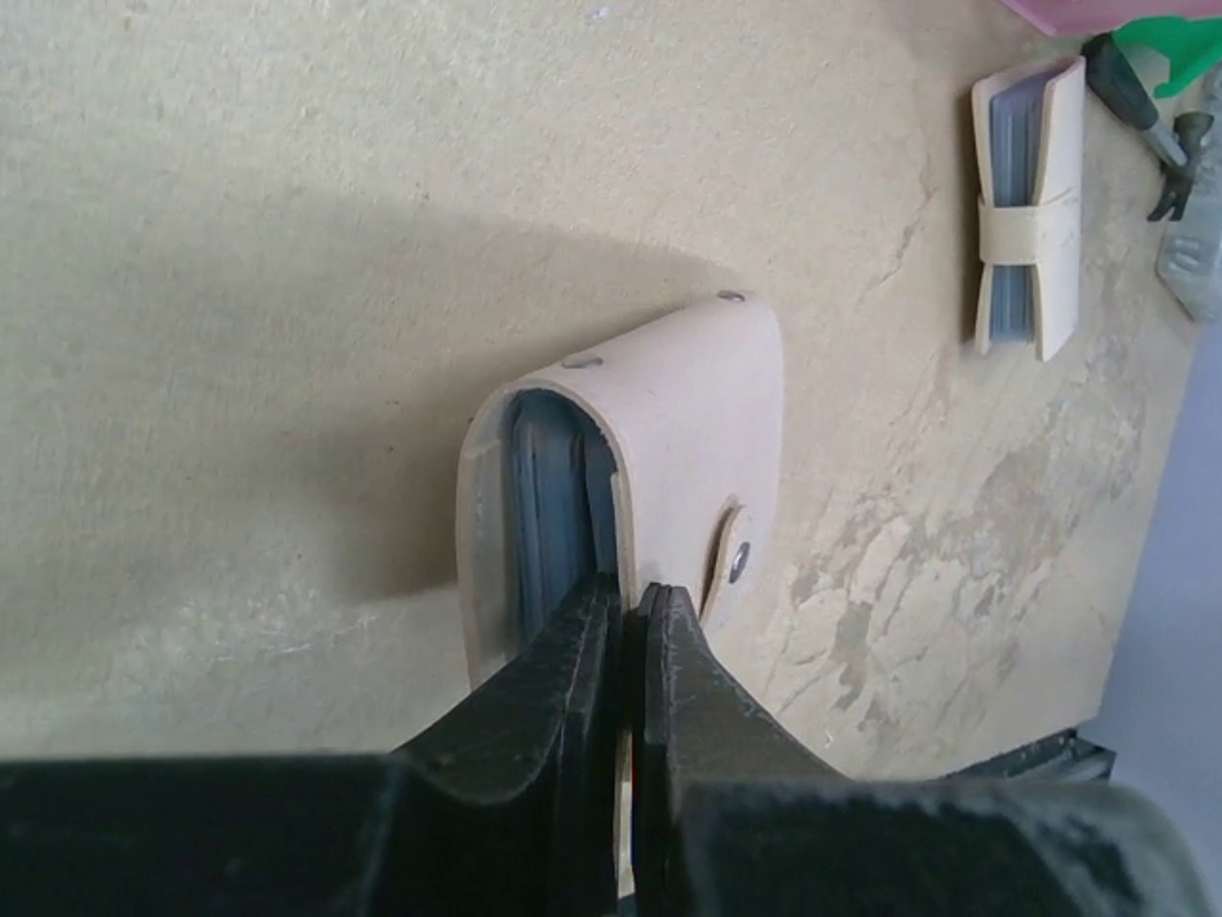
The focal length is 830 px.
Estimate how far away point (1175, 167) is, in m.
0.469
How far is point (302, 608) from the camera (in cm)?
16.7
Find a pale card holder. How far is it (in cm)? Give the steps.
Location: (1022, 100)
Edge pixels: (1029, 65), (1029, 341)
Apparent size = 341 - 65 = 276 px
Real size: about 10.3 cm
Distance from the camera = focal length * real size / apparent size = 830 * 10.3 / 276 = 31.0 cm
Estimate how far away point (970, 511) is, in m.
0.385
